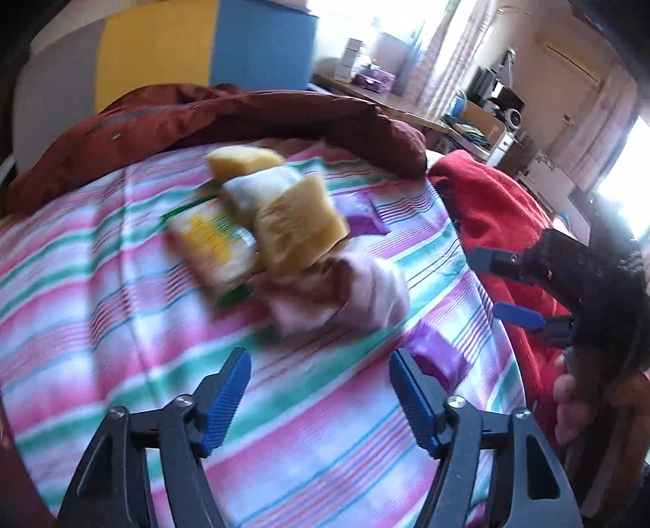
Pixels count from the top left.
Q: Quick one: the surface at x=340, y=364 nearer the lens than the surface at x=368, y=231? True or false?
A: True
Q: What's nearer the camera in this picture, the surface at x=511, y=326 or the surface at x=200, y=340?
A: The surface at x=200, y=340
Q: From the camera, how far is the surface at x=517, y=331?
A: 21.4 cm
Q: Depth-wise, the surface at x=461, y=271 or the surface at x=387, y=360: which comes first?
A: The surface at x=387, y=360
